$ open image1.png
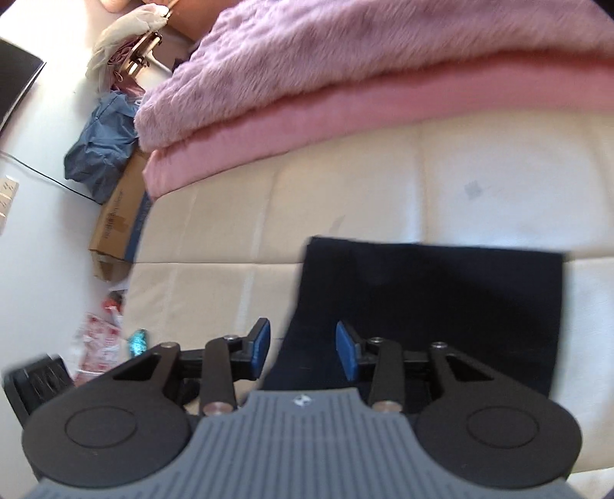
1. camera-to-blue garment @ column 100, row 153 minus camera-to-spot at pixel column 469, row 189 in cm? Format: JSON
{"result_cm": 72.5}
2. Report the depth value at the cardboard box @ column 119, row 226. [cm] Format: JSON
{"result_cm": 108.7}
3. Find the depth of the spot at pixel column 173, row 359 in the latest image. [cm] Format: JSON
{"result_cm": 7.8}
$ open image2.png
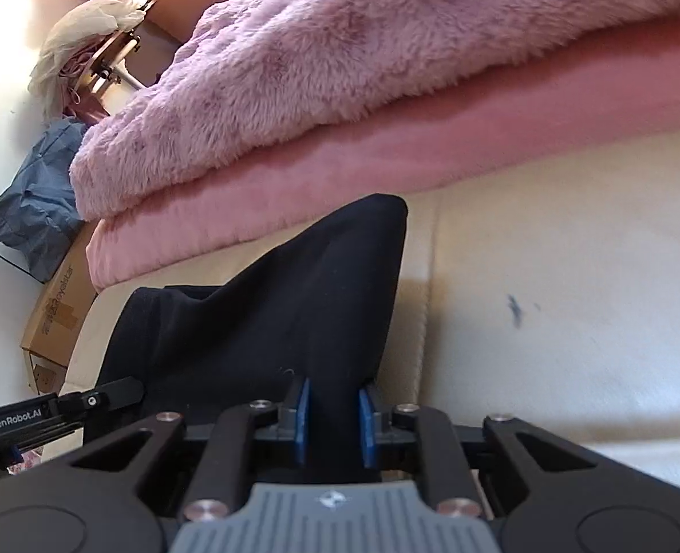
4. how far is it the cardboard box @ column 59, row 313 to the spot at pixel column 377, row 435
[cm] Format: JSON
{"result_cm": 132.6}
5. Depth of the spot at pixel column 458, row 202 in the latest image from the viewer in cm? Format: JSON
{"result_cm": 25.6}
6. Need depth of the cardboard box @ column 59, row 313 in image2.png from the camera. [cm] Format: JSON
{"result_cm": 110.1}
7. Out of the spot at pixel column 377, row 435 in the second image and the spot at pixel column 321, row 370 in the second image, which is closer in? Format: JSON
{"result": "spot at pixel column 377, row 435 in the second image"}
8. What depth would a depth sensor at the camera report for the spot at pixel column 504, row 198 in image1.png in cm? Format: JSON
{"result_cm": 20.2}
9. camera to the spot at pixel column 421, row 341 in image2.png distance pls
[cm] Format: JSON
{"result_cm": 22.2}
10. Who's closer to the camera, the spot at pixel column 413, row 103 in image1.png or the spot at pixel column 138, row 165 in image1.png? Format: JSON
{"result": "spot at pixel column 413, row 103 in image1.png"}
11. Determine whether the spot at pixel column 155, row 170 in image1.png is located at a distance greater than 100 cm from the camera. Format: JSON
{"result": false}
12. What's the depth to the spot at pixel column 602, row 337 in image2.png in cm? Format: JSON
{"result_cm": 16.2}
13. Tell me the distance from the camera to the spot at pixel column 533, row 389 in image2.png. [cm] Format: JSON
{"result_cm": 17.1}
